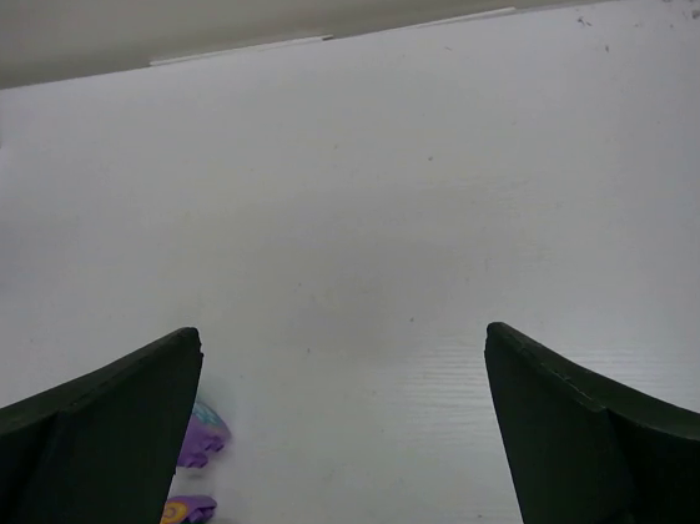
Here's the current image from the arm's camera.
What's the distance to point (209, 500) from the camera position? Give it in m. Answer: 0.358
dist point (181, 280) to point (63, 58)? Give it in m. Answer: 0.377
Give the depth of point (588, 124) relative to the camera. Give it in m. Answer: 0.435
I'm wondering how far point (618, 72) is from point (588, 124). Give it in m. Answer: 0.066
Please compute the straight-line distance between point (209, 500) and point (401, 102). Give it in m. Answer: 0.387
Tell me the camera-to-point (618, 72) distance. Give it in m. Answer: 0.451
